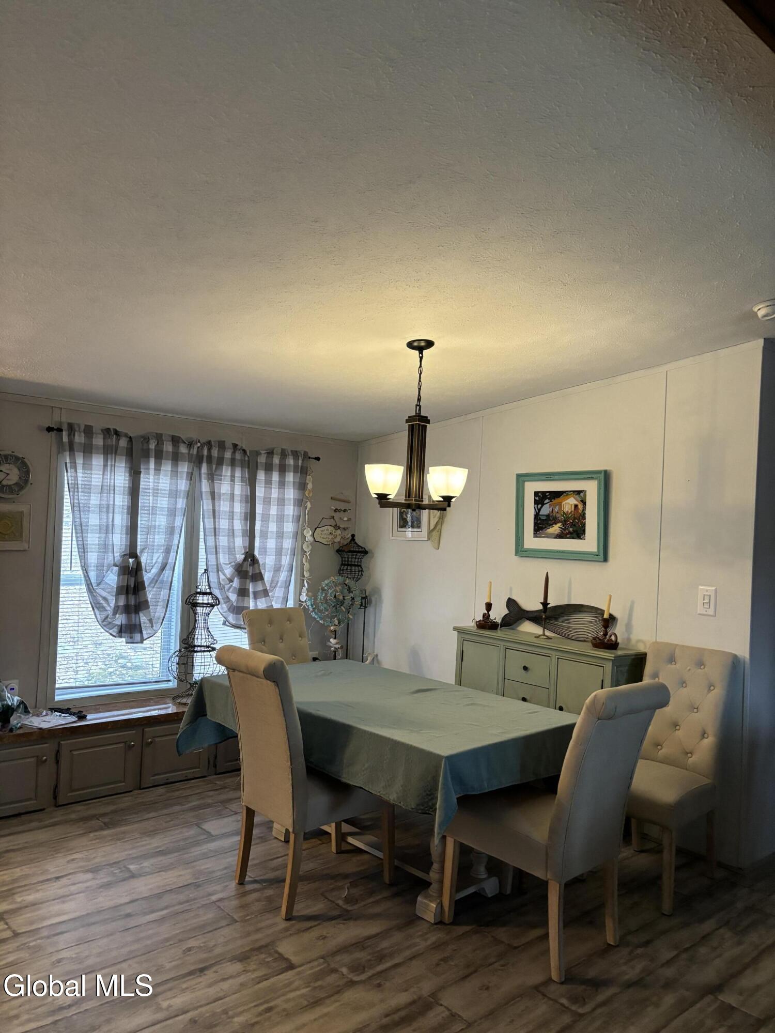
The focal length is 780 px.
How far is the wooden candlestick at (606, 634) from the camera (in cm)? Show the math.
Opposite edges: (604, 615), (604, 650)
Actual size ~ 18.0 cm
Size in pixels = 650 - 615 = 35 px
Distance from the camera = focal length * actual size / size in pixels = 780 * 18.0 / 35 = 401.1 cm
